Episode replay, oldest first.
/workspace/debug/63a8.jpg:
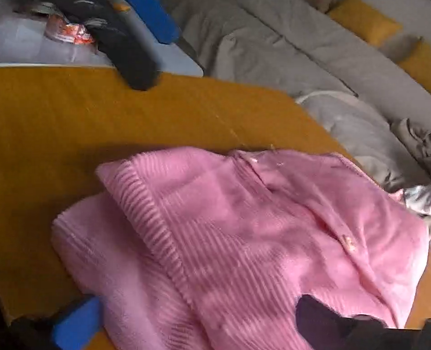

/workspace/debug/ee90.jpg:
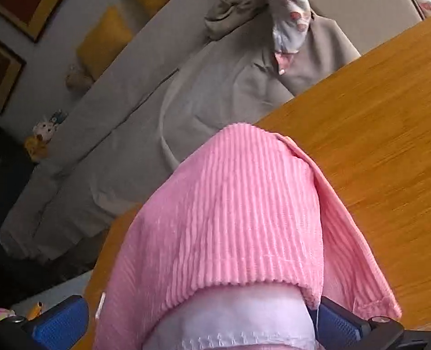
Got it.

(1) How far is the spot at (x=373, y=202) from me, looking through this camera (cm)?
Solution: Close to 18.6 centimeters.
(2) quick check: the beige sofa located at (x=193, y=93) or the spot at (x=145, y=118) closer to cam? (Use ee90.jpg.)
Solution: Closer: the beige sofa located at (x=193, y=93)
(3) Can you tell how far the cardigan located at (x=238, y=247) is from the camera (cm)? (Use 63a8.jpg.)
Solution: 15.3 centimeters or so.
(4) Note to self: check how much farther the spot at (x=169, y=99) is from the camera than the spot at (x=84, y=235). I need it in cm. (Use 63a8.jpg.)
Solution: About 23.0 centimeters further away.
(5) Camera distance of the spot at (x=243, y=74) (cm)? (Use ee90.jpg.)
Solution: Somewhere near 89.4 centimeters.
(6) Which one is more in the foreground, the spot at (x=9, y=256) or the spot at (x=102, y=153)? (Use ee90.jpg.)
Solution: Should be the spot at (x=102, y=153).
